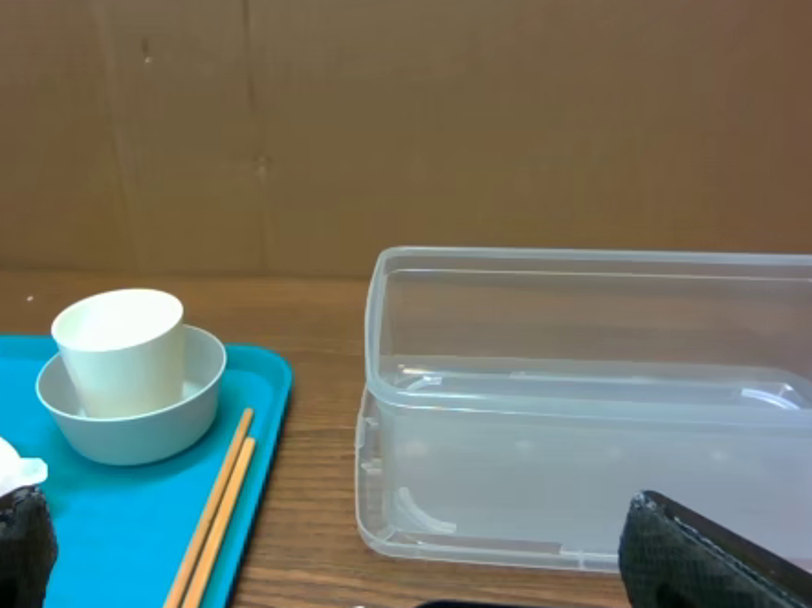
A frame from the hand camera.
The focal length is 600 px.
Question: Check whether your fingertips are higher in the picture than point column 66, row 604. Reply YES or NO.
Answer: YES

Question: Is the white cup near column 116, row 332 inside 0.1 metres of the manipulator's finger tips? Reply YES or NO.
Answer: NO

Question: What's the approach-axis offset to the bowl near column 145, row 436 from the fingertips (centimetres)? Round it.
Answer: 21 centimetres

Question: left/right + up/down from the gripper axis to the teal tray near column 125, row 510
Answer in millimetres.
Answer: left by 121 millimetres, then down by 179 millimetres

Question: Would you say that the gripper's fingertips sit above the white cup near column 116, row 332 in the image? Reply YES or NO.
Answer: NO

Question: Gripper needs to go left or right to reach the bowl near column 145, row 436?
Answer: left

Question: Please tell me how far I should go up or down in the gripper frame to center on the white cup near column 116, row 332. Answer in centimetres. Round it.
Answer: down by 9 centimetres

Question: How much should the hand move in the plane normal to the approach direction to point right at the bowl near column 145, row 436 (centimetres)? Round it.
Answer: left by 11 centimetres, then down by 15 centimetres

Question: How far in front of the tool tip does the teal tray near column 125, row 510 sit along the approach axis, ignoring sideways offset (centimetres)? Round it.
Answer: 19 centimetres

